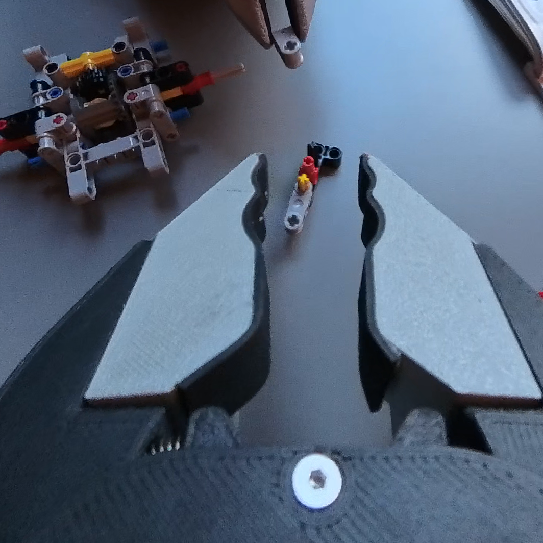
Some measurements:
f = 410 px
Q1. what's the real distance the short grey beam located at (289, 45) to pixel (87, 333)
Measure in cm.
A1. 11.6 centimetres

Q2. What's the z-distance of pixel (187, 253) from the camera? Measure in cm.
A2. 9.4 centimetres

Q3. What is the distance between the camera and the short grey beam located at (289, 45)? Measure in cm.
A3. 13.8 centimetres

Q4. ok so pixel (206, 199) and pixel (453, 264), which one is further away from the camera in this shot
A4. Pixel (206, 199)

